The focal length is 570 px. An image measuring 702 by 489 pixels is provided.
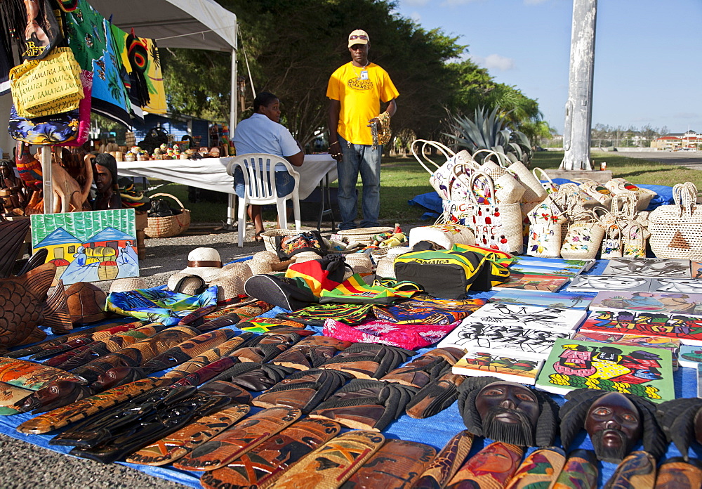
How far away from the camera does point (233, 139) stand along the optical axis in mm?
6156

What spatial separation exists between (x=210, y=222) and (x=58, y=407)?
5935 mm

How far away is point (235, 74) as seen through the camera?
7.39 metres

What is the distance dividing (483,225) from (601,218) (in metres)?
0.94

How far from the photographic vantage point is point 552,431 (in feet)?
5.20

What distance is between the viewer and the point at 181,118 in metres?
20.4

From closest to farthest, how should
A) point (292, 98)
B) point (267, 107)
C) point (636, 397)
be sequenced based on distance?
1. point (636, 397)
2. point (267, 107)
3. point (292, 98)

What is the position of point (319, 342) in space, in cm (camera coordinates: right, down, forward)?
(-14, 43, 252)

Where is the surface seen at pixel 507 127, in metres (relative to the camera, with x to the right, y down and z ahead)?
(2.45, -1.84, 9.02)

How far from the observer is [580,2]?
33.2 feet

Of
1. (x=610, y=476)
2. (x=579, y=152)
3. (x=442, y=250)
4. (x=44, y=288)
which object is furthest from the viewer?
(x=579, y=152)

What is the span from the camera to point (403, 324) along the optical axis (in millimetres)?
2791

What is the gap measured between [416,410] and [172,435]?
2.45ft

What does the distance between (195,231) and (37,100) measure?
3.29m

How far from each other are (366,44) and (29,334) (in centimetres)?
418

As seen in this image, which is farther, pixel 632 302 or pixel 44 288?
pixel 632 302

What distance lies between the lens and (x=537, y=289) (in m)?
3.47

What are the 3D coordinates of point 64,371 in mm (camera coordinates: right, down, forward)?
(-1025, 454, 2057)

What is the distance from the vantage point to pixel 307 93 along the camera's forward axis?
64.8ft

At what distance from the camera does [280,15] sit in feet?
50.3

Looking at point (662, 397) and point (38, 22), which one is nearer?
point (662, 397)

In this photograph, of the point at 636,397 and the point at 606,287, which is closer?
the point at 636,397

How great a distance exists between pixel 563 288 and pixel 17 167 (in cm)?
445
